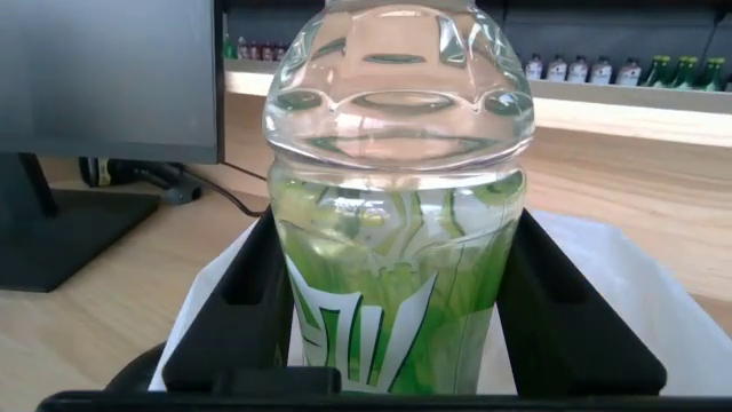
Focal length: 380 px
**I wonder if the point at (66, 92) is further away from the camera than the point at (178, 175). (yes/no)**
no

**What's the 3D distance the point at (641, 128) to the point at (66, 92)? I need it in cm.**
approximately 47.4 cm

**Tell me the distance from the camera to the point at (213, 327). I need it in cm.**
approximately 7.5 cm

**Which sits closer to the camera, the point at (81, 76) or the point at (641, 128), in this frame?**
the point at (641, 128)

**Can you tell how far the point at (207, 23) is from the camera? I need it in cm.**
approximately 32.1 cm

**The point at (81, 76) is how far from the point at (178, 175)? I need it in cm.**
approximately 19.8 cm

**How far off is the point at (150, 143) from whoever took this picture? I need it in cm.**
approximately 34.7 cm

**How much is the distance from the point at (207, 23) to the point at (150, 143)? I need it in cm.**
approximately 12.1 cm

